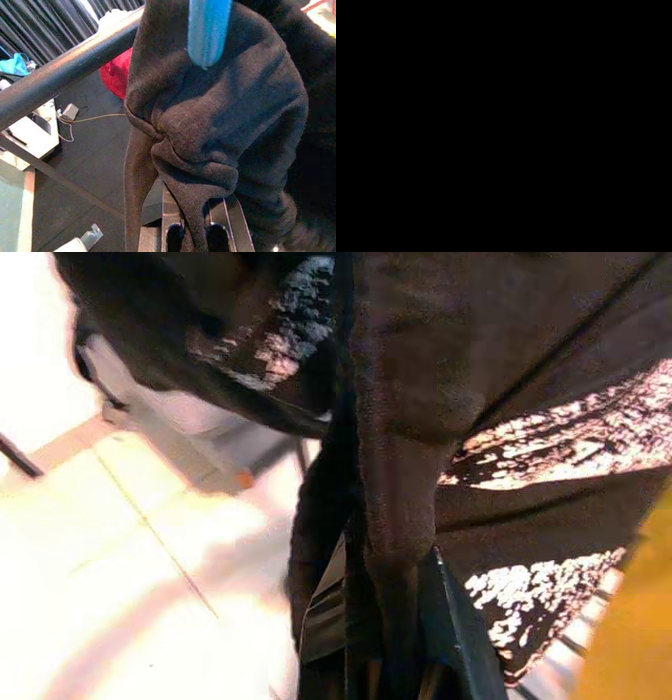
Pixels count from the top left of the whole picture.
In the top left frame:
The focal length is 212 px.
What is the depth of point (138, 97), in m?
0.079
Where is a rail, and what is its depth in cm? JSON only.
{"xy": [68, 65], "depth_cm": 14.7}
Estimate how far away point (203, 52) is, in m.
0.065
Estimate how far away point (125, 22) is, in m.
0.143
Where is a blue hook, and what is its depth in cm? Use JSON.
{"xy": [209, 25], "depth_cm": 6.0}
